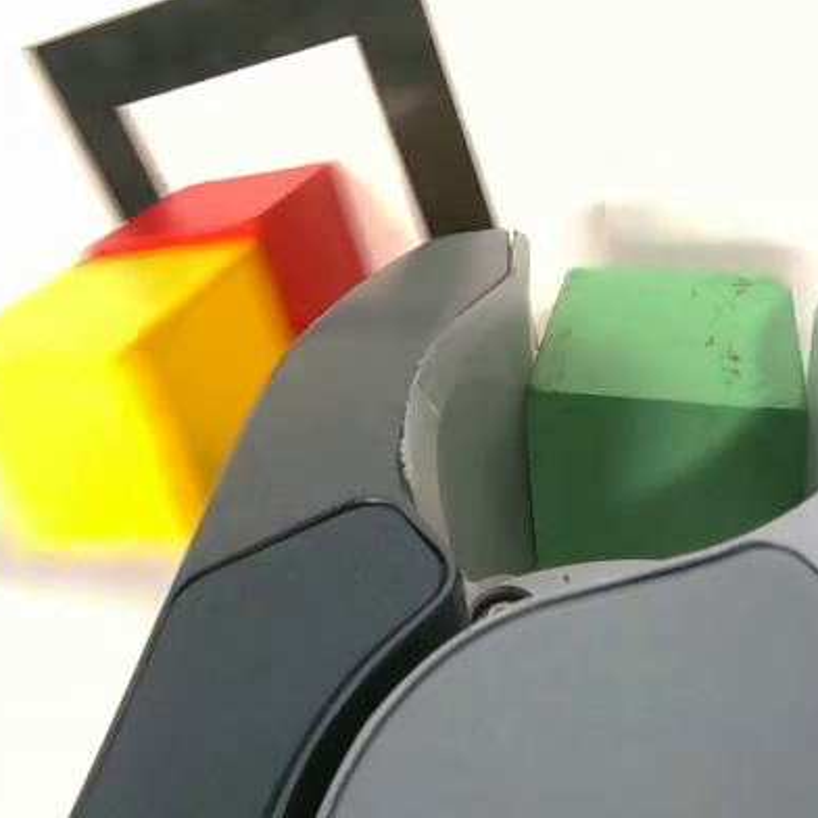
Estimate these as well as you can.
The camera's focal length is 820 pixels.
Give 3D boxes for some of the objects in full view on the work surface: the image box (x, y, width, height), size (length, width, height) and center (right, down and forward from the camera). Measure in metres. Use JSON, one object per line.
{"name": "red cube", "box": [88, 163, 279, 173], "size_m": [0.045, 0.023, 0.040], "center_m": [-0.031, -0.042, 0.179]}

